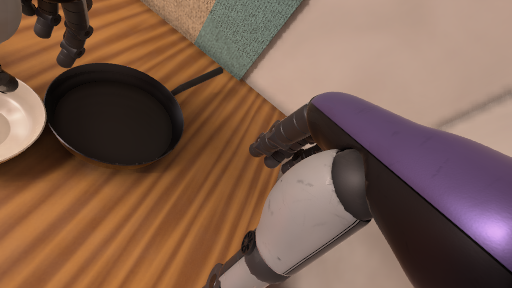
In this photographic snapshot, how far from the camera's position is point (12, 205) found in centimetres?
37.3

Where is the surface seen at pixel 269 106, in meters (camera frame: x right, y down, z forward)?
(0.052, -0.145, 0.913)

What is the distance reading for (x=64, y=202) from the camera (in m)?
0.413

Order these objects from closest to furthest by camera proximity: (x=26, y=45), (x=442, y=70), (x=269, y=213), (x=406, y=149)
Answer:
(x=406, y=149) → (x=269, y=213) → (x=26, y=45) → (x=442, y=70)

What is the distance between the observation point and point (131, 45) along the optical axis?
2.187 ft

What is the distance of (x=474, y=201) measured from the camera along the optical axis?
0.240 ft

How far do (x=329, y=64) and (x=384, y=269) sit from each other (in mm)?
632

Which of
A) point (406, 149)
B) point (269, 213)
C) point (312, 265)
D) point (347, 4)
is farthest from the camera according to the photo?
point (312, 265)

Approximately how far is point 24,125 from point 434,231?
1.922 ft

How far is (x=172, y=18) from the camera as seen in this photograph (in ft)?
2.591

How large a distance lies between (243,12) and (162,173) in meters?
0.528

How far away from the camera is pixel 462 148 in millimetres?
90

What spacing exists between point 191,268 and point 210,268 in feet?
0.138

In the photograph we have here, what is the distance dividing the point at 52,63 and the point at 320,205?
2.144ft

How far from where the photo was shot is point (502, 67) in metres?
0.642

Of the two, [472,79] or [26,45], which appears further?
[472,79]

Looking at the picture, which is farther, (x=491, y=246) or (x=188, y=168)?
(x=188, y=168)

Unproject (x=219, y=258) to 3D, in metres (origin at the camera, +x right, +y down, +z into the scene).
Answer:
(-0.081, 0.253, 0.521)

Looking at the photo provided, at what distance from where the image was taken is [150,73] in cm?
65.8

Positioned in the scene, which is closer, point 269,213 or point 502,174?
point 502,174

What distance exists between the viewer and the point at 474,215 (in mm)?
71

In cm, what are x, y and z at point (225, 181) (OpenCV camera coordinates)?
(-8.1, 10.0, 62.8)

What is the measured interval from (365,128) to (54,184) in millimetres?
512
